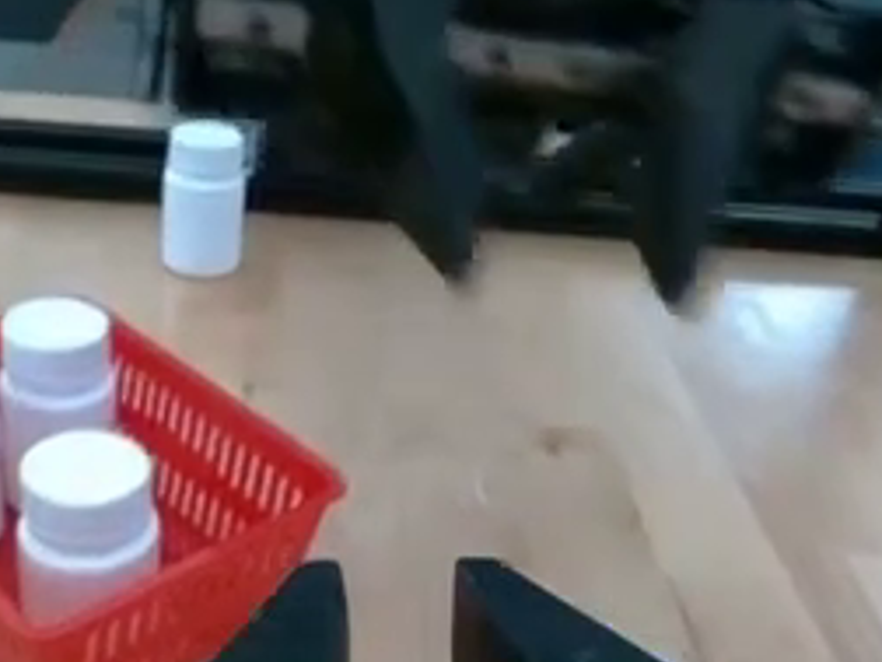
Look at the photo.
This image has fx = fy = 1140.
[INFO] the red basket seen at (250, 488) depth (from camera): 377 mm
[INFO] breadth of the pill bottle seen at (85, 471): 39 mm
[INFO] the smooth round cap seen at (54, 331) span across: 35 mm
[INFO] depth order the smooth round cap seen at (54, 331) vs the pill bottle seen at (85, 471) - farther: the smooth round cap
